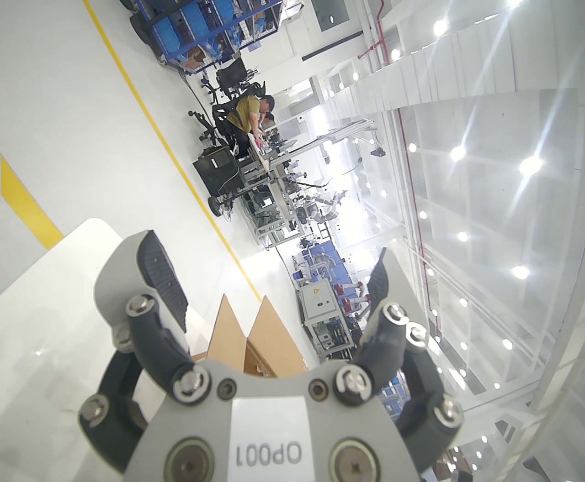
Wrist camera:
Prompt: What's the distance to pixel (93, 249) from the camera position?
A: 1.4 m B: 0.9 m C: 0.4 m D: 0.6 m
Response: C

Prompt: How far is pixel (264, 281) from where the picture was taken?
A: 1.7 m B: 3.5 m C: 7.2 m D: 0.8 m
Response: B

Prompt: For this image, determine the depth of pixel (253, 233).
A: 2.5 m B: 4.0 m
Response: B

Prompt: What's the distance between pixel (253, 233) and pixel (465, 79)?
A: 3.6 m B: 5.6 m
Response: A

